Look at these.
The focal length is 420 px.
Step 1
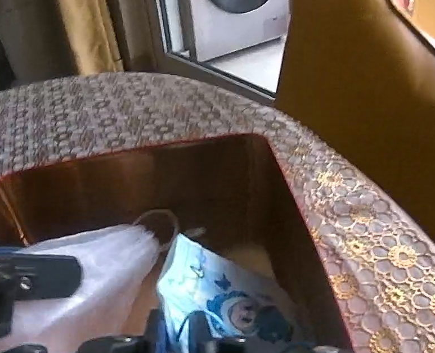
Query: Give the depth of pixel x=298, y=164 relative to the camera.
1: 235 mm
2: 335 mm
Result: 2
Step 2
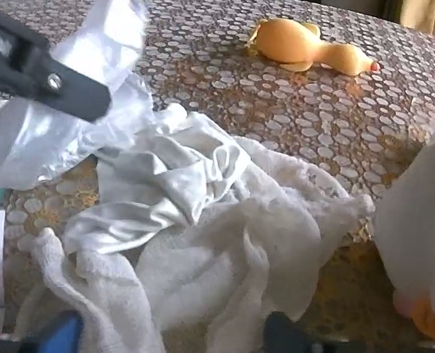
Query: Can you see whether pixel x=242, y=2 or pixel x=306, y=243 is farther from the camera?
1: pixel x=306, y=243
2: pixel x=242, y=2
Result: 2
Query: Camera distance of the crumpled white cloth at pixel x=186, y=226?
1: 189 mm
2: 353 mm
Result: 1
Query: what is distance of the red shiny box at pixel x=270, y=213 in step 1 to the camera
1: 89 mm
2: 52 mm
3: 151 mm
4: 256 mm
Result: 4
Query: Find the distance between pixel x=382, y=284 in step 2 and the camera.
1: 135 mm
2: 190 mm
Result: 2
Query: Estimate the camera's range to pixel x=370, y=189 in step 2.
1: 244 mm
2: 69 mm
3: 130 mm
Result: 1
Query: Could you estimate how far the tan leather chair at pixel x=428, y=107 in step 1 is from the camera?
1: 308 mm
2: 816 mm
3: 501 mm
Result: 3
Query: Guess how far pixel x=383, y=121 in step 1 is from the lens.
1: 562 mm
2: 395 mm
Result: 1
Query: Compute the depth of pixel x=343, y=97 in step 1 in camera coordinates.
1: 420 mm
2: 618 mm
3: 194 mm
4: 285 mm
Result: 2
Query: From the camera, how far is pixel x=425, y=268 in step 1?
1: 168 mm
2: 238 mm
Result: 2
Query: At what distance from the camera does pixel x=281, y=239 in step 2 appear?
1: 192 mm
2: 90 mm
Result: 1
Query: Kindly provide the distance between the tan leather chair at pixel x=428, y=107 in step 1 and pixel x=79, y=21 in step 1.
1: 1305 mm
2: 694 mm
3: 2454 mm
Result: 1
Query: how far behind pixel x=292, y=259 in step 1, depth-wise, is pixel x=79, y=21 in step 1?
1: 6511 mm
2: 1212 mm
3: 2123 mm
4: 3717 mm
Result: 2
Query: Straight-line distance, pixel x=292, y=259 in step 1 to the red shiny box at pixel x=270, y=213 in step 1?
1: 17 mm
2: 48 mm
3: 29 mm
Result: 2
